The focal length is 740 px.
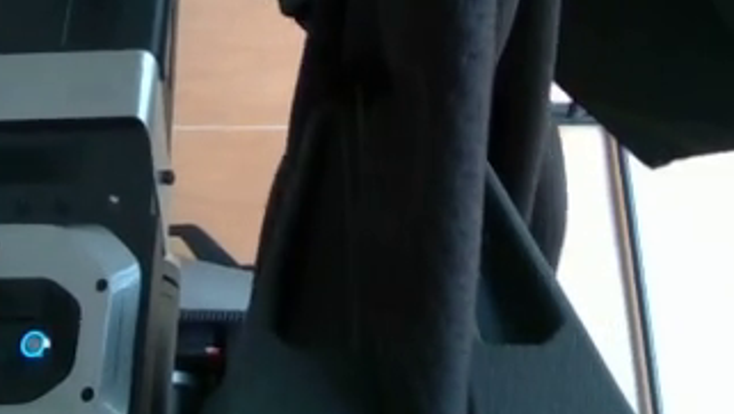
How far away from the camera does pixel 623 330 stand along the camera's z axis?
127.2 cm

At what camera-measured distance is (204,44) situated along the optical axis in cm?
143.8

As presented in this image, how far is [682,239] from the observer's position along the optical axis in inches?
52.00

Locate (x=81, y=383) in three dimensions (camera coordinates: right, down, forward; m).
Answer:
(-0.156, 0.096, 0.401)

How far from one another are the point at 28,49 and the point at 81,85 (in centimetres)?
4.9

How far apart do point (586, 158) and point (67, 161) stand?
3.607 feet

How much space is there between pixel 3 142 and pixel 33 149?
0.064 feet

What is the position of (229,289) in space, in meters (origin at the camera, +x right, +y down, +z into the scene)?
(-0.191, 0.114, 1.035)

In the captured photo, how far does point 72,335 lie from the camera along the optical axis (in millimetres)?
417

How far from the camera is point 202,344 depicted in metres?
1.050

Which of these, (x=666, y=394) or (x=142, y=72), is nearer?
(x=142, y=72)

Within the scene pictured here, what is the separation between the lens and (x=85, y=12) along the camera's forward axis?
469 millimetres

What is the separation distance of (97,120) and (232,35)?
1.041 metres

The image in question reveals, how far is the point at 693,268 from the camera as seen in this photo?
4.279ft

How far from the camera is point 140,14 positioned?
47.1cm

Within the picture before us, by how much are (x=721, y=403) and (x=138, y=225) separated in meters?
1.096

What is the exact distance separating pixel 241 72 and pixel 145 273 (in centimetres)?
102.5

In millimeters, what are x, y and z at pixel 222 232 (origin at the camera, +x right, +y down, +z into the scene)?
(-256, 44, 1313)

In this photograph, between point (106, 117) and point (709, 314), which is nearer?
point (106, 117)

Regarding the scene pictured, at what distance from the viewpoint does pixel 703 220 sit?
133.0 cm
